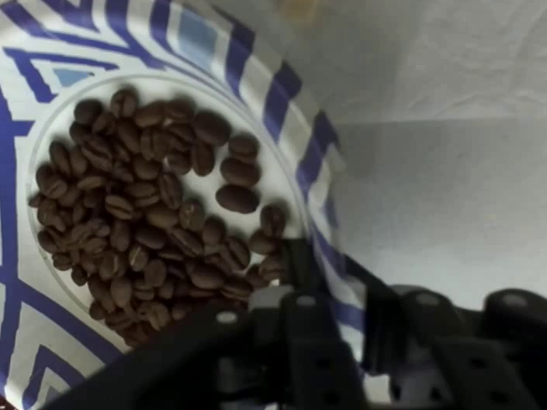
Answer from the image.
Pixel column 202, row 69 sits 136 millimetres from the camera.
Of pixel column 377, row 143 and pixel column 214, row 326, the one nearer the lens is pixel column 214, row 326.
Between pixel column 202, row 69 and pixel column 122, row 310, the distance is 102 millimetres.
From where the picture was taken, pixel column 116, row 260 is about 191 millimetres away.
